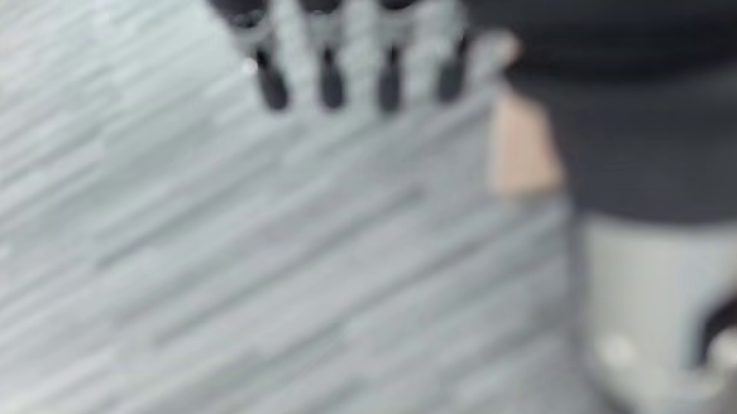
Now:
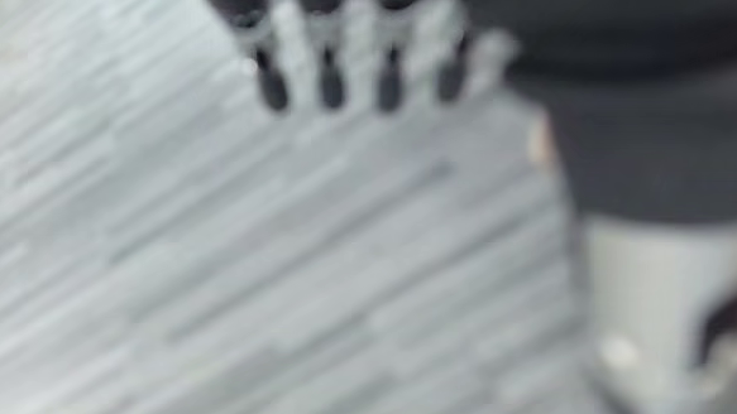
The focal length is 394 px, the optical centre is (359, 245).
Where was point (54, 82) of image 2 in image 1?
[43, 85]
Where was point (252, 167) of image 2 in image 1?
[240, 181]
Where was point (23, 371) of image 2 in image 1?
[5, 371]
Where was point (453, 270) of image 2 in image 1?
[422, 286]
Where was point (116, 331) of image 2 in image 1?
[101, 333]
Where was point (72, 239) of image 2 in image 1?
[58, 242]
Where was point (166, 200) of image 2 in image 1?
[154, 208]
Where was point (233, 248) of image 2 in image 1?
[219, 257]
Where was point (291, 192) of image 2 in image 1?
[276, 207]
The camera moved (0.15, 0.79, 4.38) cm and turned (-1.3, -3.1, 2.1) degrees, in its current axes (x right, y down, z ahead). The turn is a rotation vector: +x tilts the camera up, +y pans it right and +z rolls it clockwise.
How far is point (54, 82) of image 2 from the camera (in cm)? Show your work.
Match in image 1: (43, 85)
Lens distortion: small
Corrected for the turn = (43, 85) rotated by (1.3, 3.1, -2.1) degrees = (68, 92)
Parallax in x = 68 - 54 = 14 px
Pixels from centre = 68 - 359 = -291 px
Depth = (focal length × move right - pixels from centre × move ahead) / parallax = (394 × 0.15 - (-291) × 4.38) / 14 = (59.1 - (-1274.58)) / 14 = 1333.68 / 14 = 95.3 cm
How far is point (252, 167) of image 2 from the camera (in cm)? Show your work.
Match in image 1: (240, 181)
Lens distortion: small
Corrected for the turn = (240, 181) rotated by (1.3, 3.1, -2.1) degrees = (260, 177)
Parallax in y = 177 - 167 = 10 px
Pixels from centre = 177 - 245 = -68 px
Depth = (focal length × move down - pixels from centre × move ahead) / parallax = (394 × 0.79 - (-68) × 4.38) / 10 = (311.26 - (-297.84)) / 10 = 609.1 / 10 = 60.9 cm
